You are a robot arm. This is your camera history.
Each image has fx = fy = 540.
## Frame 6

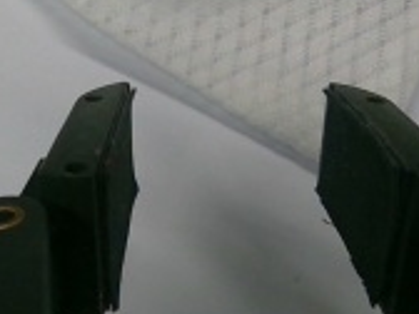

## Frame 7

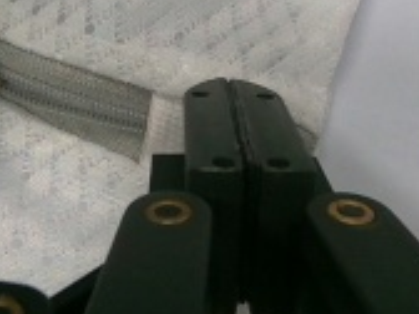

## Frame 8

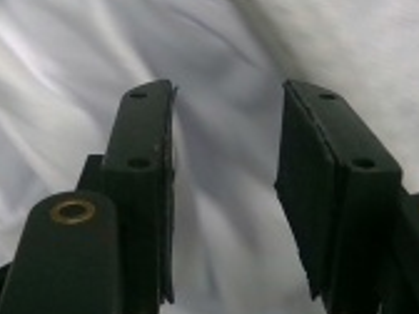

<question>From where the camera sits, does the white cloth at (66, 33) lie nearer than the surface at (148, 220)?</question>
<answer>no</answer>
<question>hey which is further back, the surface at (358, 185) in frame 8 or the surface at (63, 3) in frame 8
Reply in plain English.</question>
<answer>Seen from the camera, of the surface at (358, 185) in frame 8 and the surface at (63, 3) in frame 8 the further one is the surface at (63, 3) in frame 8.</answer>
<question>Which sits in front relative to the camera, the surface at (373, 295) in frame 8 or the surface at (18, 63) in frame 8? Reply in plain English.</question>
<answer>When the surface at (373, 295) in frame 8 and the surface at (18, 63) in frame 8 are compared by distance to the camera, the closer is the surface at (373, 295) in frame 8.</answer>
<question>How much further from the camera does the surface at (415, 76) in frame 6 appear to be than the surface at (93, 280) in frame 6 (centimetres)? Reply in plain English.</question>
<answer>The depth of the surface at (415, 76) in frame 6 exceeds that of the surface at (93, 280) in frame 6 by 7.2 cm.</answer>
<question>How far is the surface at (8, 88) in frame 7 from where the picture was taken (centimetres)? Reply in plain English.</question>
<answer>The surface at (8, 88) in frame 7 is at a depth of 12.3 cm.</answer>
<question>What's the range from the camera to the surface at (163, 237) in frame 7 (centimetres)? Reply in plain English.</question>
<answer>The distance from the camera to the surface at (163, 237) in frame 7 is 6.3 cm.</answer>
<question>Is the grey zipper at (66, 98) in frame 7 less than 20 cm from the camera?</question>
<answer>yes</answer>
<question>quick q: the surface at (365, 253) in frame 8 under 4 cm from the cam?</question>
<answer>no</answer>
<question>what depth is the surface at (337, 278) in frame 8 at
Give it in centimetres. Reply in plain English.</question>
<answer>The camera is separated from the surface at (337, 278) in frame 8 by 8.1 cm.</answer>
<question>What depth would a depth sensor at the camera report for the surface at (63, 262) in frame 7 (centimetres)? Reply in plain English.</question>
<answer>Looking through the camera, the surface at (63, 262) in frame 7 is about 10.0 cm away.</answer>
